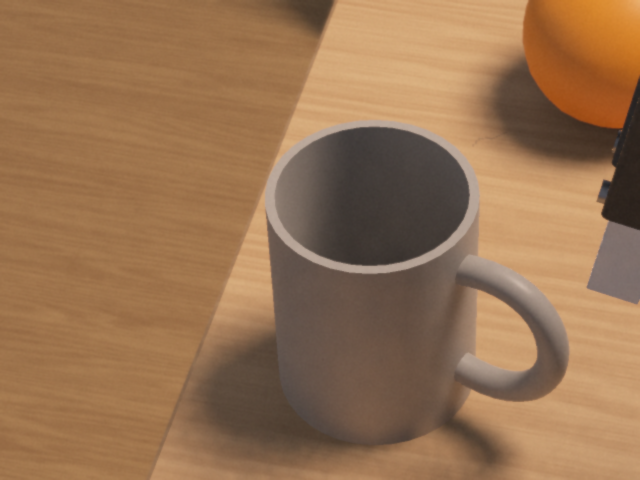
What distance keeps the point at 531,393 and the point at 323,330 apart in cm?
6.9

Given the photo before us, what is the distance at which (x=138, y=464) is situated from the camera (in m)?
1.81

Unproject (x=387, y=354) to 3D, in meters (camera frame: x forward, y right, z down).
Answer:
(0.632, 0.021, 0.035)

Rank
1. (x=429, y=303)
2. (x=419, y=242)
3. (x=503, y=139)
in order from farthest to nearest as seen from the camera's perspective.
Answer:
(x=503, y=139) > (x=419, y=242) > (x=429, y=303)

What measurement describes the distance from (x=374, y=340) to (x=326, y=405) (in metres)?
0.04

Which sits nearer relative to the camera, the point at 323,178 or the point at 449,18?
the point at 323,178

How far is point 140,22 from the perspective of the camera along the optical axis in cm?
222.2

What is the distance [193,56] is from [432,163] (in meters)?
1.55

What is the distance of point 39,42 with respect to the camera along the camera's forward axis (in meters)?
2.21

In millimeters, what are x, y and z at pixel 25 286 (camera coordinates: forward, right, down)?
(1963, -283, 45)

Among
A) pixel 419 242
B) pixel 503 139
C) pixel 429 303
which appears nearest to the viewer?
pixel 429 303

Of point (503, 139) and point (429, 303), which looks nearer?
point (429, 303)

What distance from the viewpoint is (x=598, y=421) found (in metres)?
0.67

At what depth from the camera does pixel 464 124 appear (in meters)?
0.77

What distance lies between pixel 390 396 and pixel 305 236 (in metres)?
0.06

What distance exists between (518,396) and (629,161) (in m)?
0.29

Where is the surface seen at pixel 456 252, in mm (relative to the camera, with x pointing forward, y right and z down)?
(615, 41, 4)

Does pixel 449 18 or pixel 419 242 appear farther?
pixel 449 18

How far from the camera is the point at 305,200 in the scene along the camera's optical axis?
2.161 feet

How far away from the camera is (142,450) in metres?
1.82

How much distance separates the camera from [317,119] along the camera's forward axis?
30.36 inches

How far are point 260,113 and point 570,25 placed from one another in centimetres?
140.4

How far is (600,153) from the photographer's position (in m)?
0.75
